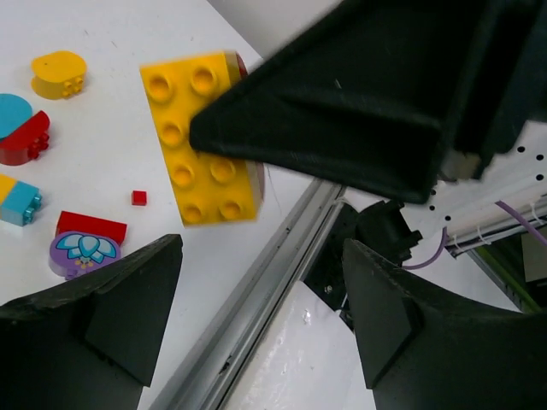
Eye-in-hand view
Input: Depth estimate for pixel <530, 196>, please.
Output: 64.0 cm.
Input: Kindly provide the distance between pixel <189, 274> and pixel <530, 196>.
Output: 65.0 cm.
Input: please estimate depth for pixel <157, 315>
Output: 12.3 cm.
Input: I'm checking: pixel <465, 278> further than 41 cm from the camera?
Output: Yes.
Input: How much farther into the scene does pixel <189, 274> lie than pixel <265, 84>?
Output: 30.5 cm.
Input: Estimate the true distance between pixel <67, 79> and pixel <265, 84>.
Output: 39.7 cm.
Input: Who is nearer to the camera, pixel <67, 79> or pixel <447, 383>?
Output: Pixel <447, 383>.
